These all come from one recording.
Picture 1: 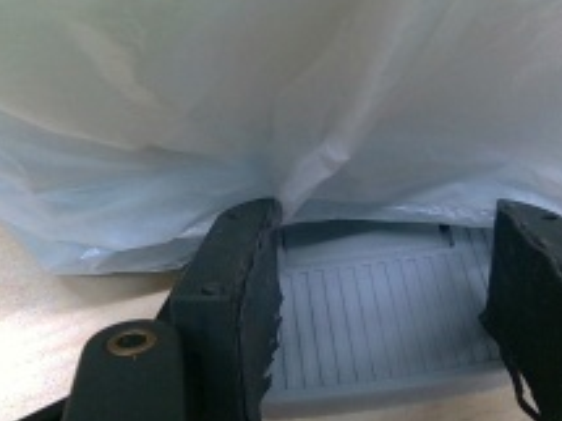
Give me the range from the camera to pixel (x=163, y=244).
107 millimeters
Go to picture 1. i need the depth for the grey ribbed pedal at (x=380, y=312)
105 millimeters
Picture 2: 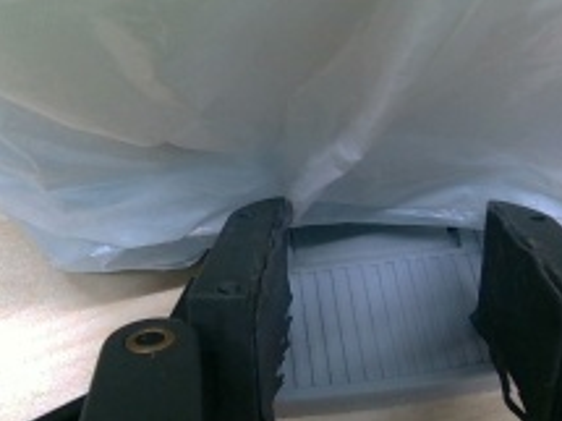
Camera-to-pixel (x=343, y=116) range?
89 millimeters
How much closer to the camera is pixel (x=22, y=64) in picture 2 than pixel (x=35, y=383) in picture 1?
40 millimeters
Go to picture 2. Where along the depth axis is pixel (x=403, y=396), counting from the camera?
95 millimeters
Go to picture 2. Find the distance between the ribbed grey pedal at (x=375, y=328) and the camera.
101 millimeters
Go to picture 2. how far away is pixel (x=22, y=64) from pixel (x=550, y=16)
71 millimeters
